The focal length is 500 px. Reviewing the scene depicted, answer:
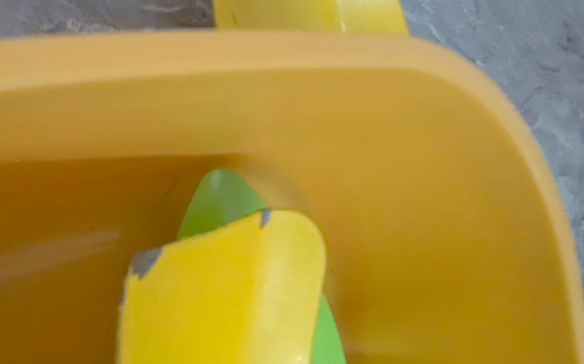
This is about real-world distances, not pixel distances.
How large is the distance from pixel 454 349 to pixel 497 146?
0.159 feet

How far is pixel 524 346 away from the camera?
0.123m

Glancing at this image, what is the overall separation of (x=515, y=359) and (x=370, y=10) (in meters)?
0.083

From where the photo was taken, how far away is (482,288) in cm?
12.6

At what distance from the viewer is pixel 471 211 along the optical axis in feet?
0.393

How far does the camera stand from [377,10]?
149 millimetres

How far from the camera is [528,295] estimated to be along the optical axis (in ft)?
0.396

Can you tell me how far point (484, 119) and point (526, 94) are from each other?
0.586 ft

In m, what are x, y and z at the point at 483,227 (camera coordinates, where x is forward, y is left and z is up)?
(0.120, -0.036, -0.010)

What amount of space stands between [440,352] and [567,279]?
0.032 metres

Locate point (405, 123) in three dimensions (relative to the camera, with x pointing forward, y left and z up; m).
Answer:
(0.108, -0.019, 0.009)

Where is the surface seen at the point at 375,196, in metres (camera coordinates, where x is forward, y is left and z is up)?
(0.127, -0.017, -0.004)

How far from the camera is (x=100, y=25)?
131 mm

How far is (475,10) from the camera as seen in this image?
9.92 inches

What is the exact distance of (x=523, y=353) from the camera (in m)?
0.124

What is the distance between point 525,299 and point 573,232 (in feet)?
0.599

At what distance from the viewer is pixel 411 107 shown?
103 mm
